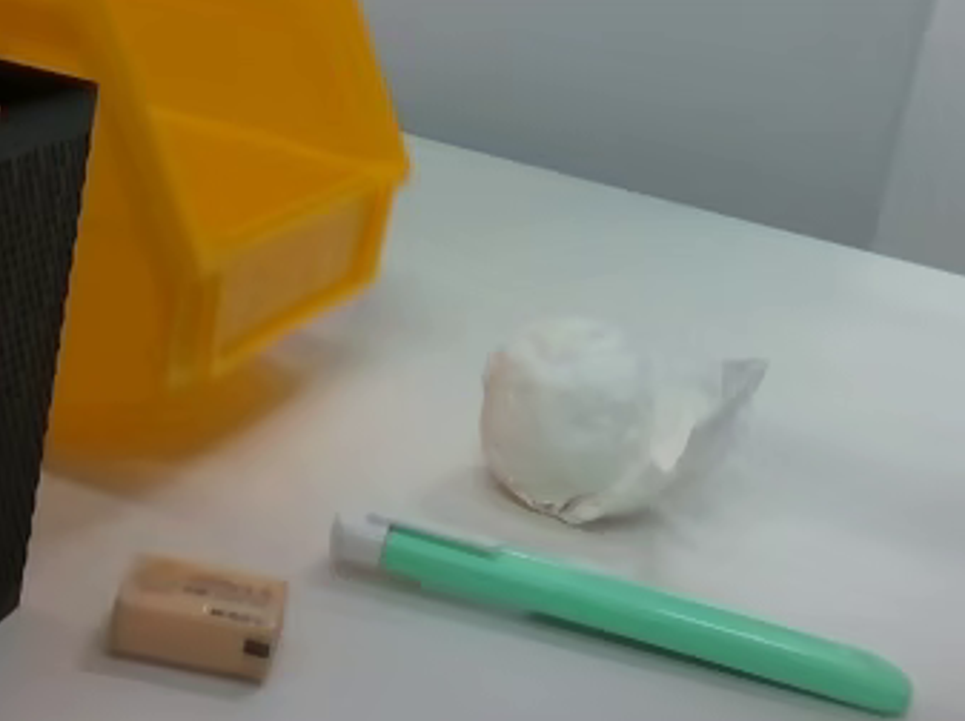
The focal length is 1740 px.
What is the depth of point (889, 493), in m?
0.49
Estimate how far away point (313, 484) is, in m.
0.43
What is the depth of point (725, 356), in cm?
58.7
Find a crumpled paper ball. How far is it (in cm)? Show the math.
Position in the image: (585, 422)
Endpoints: (482, 398), (704, 451)
Span in the image = sqrt((704 - 482)^2 + (451 - 398)^2) = 228 px
Real span ≈ 5.6 cm
Distance = focal length * real span / span in the image = 1740 * 5.6 / 228 = 42.7 cm
